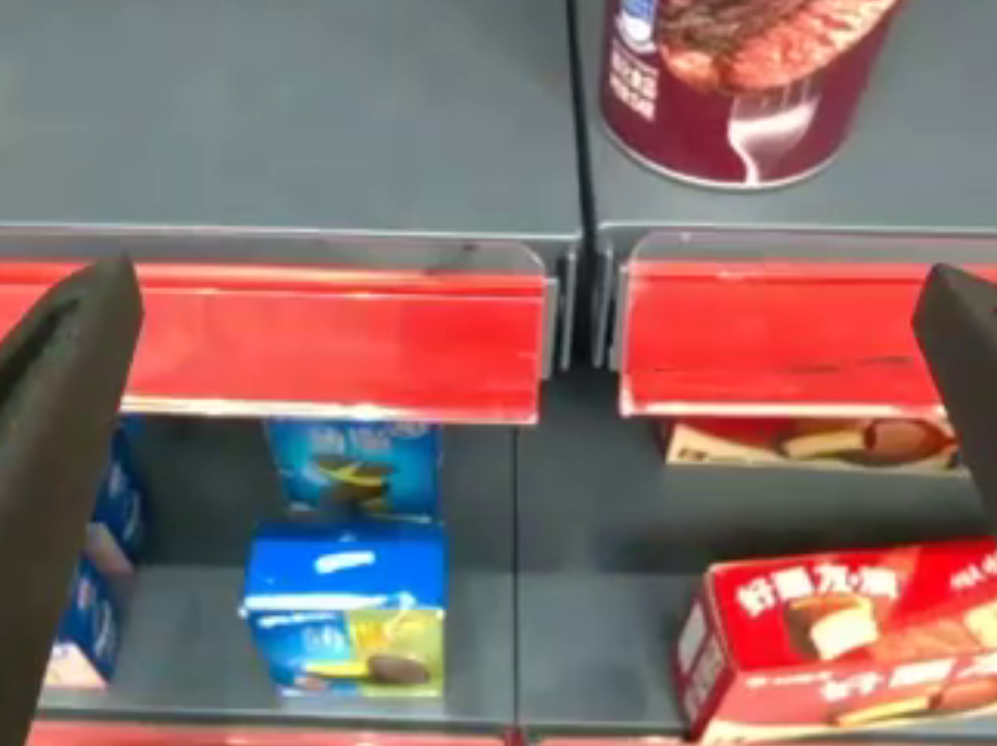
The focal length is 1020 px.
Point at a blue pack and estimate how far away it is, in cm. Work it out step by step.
Pixel: (348, 583)
Edge pixels: (243, 609), (444, 609)
Apparent size = 444 - 243 = 201 px
Real size ≈ 9.4 cm
Depth = focal length · real size / apparent size = 1020 · 9.4 / 201 = 47.7 cm
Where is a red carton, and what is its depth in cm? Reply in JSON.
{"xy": [877, 636], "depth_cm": 47.6}
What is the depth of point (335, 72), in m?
0.275
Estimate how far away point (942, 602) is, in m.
0.480
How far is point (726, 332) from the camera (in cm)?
23.8
